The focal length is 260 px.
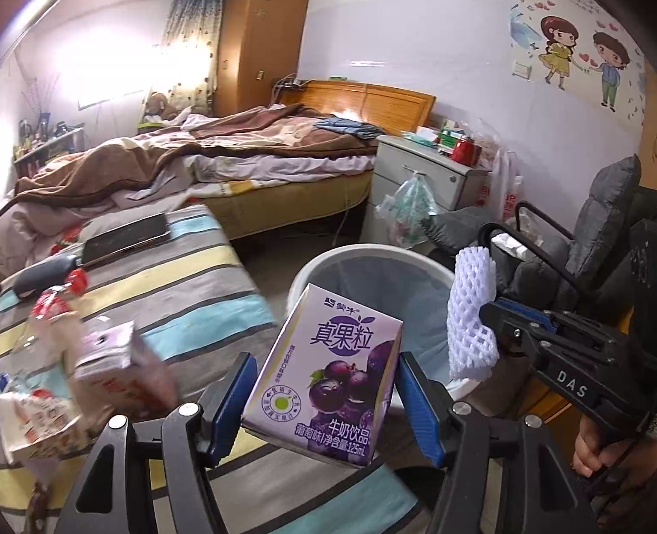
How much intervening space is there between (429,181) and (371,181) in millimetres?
280

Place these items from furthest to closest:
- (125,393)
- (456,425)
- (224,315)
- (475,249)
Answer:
(224,315)
(475,249)
(125,393)
(456,425)

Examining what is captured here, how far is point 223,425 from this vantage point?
0.07 metres

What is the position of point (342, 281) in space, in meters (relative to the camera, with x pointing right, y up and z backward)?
(0.020, -0.020, -0.366)

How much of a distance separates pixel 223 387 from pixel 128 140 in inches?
43.97

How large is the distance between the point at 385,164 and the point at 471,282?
2.936 feet

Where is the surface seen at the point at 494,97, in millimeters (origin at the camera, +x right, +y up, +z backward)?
(768, 813, -860)

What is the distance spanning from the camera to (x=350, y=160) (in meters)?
1.01

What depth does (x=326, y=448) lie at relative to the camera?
71 mm

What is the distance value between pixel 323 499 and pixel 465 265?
0.20m

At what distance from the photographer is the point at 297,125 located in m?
1.23

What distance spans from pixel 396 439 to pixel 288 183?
83.2cm

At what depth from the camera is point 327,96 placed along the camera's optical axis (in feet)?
5.19

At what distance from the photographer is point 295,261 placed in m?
1.14

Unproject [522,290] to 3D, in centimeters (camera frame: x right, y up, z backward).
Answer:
(41.0, -4.0, -44.3)

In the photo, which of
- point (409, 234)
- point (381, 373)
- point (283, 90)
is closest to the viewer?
point (381, 373)

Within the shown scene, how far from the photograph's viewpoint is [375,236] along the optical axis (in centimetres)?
113.2

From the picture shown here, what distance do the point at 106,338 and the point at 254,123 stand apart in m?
1.70

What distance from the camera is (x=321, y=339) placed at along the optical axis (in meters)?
0.10

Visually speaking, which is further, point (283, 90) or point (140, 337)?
point (283, 90)

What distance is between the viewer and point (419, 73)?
1.12 metres

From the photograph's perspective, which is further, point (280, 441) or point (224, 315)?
point (224, 315)

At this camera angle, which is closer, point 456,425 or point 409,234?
point 456,425
